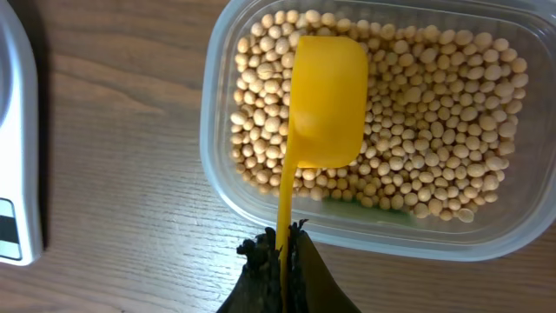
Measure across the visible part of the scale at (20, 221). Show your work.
Real size ≈ 18.4 cm
Opposite edges: (21, 23), (21, 265)
Size in the image = 265 - 23 = 242 px
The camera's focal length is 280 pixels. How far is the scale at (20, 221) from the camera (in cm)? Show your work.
Depth = focal length · real size / size in the image = 280 · 18.4 / 242 = 21.3 cm
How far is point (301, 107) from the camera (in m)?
0.116
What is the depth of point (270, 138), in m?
0.143
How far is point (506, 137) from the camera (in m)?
0.133
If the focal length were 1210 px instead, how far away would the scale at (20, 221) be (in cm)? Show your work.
Depth = focal length · real size / size in the image = 1210 · 18.4 / 242 = 92.0 cm
